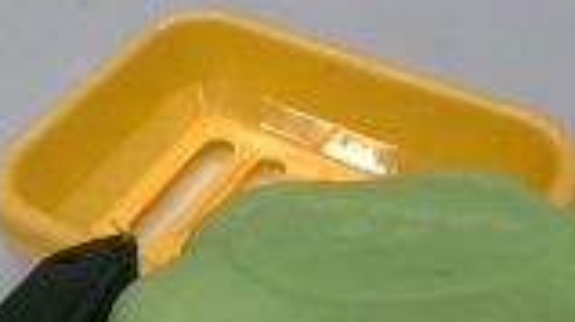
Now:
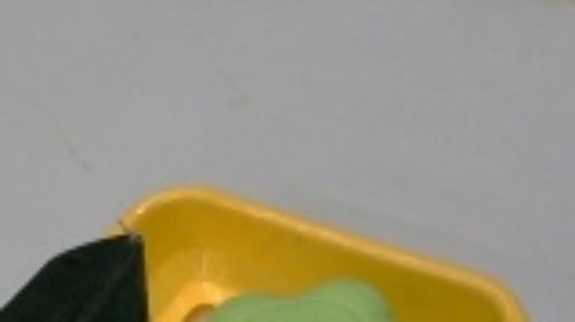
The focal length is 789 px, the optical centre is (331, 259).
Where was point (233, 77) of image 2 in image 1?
out of view
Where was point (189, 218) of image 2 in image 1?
[206, 43]
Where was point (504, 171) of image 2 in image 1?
[537, 37]
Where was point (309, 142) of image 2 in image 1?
out of view
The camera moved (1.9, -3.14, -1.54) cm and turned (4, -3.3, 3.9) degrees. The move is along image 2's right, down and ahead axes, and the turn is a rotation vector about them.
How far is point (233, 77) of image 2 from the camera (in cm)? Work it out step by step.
Same point in image 1: out of view, so can't triangulate
Estimated depth ≈ 34.9 cm
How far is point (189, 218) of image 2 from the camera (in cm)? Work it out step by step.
Same point in image 1: (206, 43)
Lens distortion: small
With the camera's turn undone = (206, 43) rotated by (-4, 3.3, -3.9) degrees = (242, 110)
Shift in y = 110 - 218 = -108 px
Pixels from centre = 110 - 259 = -149 px
Depth = (focal length · move down - pixels from centre · move ahead) / shift = (789 · (-3.14) - (-149) · (-1.54)) / (-108) = (-2477.46 - 229.46) / (-108) = -2706.92 / (-108) = 25.1 cm
